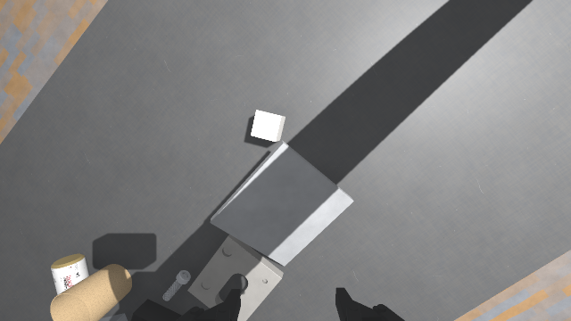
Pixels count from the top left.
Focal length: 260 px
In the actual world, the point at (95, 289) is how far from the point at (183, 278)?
5.9 inches
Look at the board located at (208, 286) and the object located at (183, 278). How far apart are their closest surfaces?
0.3 inches
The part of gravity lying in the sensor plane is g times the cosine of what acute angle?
78 deg
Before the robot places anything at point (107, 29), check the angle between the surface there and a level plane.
0 deg
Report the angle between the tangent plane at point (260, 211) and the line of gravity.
67 deg
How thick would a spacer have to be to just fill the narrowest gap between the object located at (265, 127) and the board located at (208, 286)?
7.5 inches
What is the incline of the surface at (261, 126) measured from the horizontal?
0 deg
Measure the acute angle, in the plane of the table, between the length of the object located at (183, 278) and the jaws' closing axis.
49 deg
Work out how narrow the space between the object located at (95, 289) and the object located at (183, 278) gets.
3.1 inches
